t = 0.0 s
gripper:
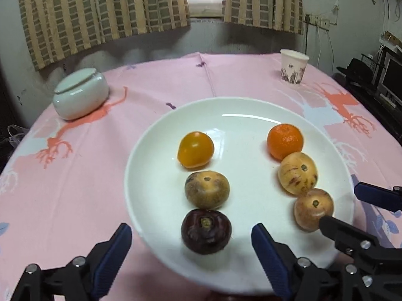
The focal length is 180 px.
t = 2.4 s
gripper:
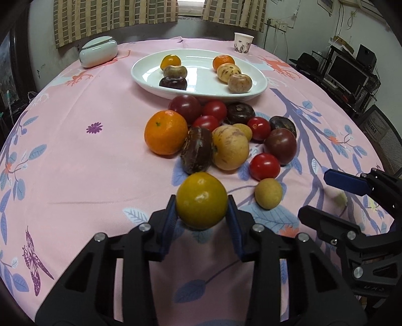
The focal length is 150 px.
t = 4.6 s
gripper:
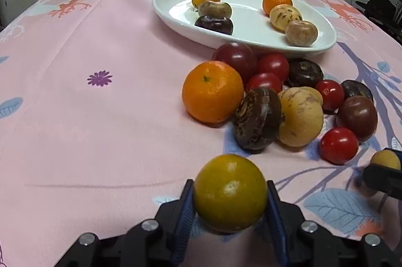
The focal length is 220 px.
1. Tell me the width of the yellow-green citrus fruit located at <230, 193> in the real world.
It measures about 3.6 centimeters.
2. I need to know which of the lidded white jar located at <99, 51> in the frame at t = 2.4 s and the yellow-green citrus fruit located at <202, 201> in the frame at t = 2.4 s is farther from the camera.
The lidded white jar is further.
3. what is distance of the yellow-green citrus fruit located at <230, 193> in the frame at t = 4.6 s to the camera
I'd say 9.4 centimeters.
